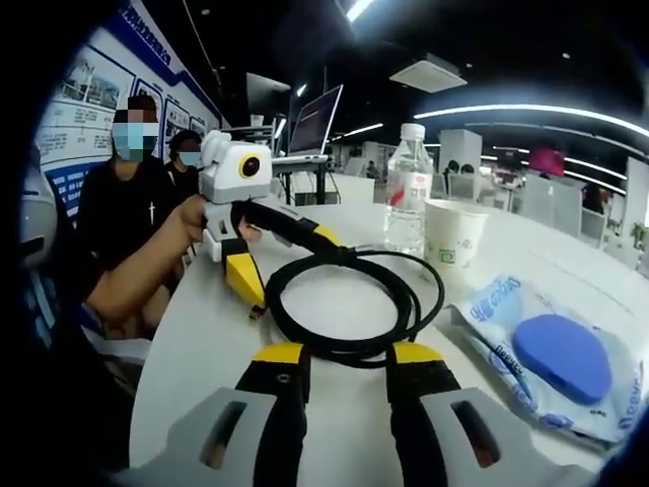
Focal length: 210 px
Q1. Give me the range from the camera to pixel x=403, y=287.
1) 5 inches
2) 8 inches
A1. 2

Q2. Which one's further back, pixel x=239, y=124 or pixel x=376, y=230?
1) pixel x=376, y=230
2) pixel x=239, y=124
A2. 2

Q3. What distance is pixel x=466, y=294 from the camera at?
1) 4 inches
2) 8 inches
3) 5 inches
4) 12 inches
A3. 2

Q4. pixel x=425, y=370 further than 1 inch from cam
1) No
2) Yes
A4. 2

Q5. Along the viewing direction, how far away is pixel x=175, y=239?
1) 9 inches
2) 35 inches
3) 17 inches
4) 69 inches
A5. 1

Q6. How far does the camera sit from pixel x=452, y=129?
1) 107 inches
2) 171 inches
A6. 2

